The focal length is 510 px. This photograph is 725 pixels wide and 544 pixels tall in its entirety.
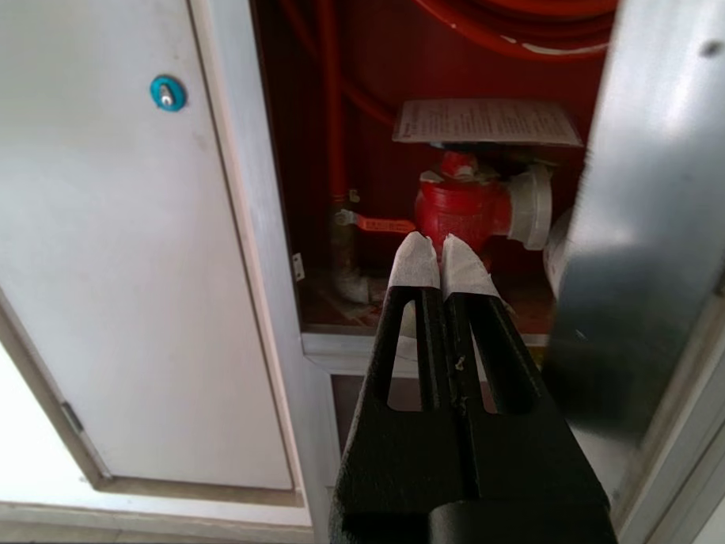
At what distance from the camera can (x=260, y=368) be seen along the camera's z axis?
3.531 ft

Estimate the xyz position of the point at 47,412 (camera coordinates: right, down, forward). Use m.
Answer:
(-0.724, 0.322, 1.220)

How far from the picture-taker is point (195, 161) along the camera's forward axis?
0.81 m

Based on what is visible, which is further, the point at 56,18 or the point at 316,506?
the point at 316,506

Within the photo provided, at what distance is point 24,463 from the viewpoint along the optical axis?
4.513 ft

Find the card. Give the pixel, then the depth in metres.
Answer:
(486, 121), 0.558 metres

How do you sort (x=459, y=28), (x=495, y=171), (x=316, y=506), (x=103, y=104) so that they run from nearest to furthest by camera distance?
1. (x=459, y=28)
2. (x=495, y=171)
3. (x=103, y=104)
4. (x=316, y=506)

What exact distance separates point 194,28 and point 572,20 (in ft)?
1.56

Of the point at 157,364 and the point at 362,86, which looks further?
the point at 157,364

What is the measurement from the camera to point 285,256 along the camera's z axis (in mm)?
615

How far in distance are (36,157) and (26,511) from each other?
1164 mm

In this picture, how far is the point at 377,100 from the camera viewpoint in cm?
65.4

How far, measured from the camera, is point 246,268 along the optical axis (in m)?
0.93

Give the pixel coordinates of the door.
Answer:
[669, 192]

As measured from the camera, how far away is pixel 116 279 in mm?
981

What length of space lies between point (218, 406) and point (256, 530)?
0.47m

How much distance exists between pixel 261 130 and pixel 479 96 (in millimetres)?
281

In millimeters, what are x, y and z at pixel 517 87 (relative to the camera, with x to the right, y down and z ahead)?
(191, -227, 623)

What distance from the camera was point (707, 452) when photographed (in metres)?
0.73
